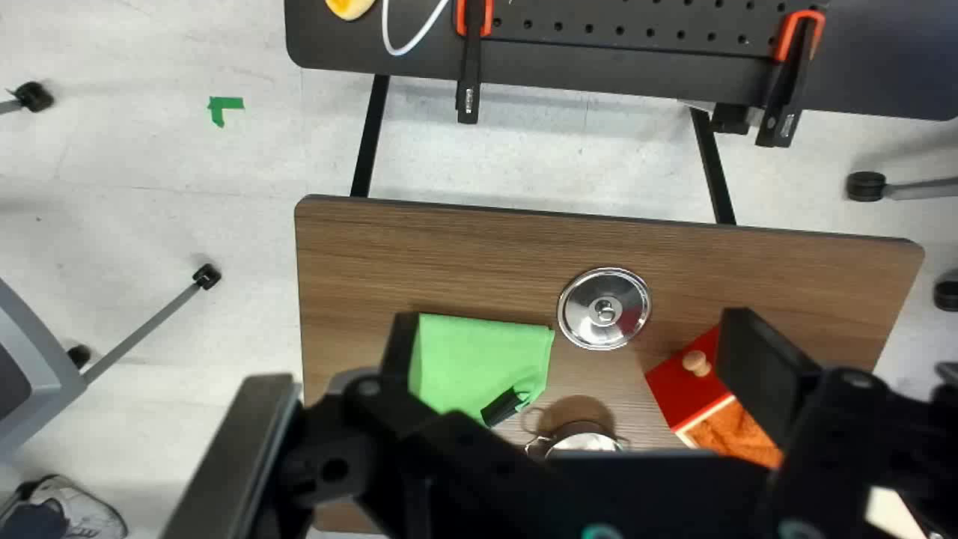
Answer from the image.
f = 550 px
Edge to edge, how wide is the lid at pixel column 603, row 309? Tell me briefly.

0.097 m

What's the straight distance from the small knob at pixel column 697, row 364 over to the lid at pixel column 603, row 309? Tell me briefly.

Around 0.110 m.

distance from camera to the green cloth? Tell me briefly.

Roughly 0.585 m.

